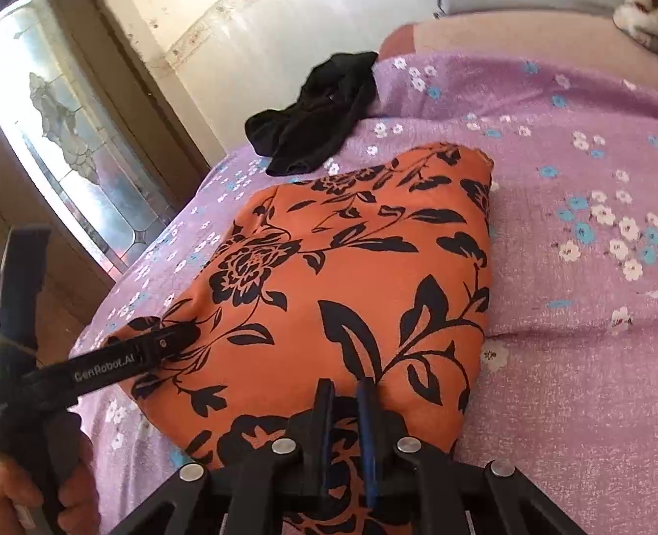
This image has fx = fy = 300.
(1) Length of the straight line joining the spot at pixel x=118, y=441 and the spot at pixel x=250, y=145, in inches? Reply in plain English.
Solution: The spot at pixel x=250, y=145 lies at a distance from the spot at pixel x=118, y=441 of about 30 in.
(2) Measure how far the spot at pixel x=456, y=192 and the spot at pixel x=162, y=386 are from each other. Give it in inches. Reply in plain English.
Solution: The real-world distance between the spot at pixel x=456, y=192 and the spot at pixel x=162, y=386 is approximately 9 in.
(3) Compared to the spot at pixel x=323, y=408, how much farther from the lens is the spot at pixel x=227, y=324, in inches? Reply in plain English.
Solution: Taking the spot at pixel x=323, y=408 as the reference, the spot at pixel x=227, y=324 is farther away by 3 in.
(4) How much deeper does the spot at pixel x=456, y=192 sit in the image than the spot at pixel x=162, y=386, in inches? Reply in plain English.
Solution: The additional distance from the camera to the spot at pixel x=456, y=192, beyond the spot at pixel x=162, y=386, is 1 in.
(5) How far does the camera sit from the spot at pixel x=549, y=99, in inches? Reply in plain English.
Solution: Looking through the camera, the spot at pixel x=549, y=99 is about 13 in away.
